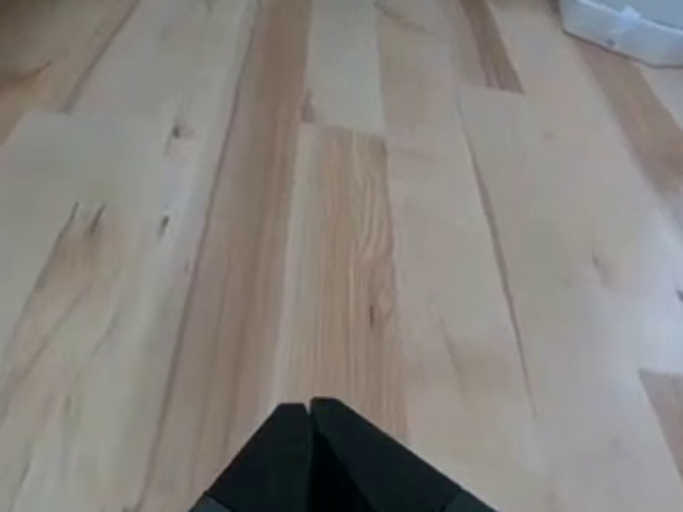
camera-to-point column 411, row 374 distance	254 mm
camera range to point column 225, row 406	225 mm
lens-to-point column 198, row 161 distance	333 mm
point column 352, row 23 depth	502 mm
point column 17, row 483 distance from lens	187 mm
sensor-to-point column 12, row 429 distance	200 mm
estimated depth of point column 459, row 467	226 mm
Distance (point column 459, row 467, point column 352, row 23)	353 mm
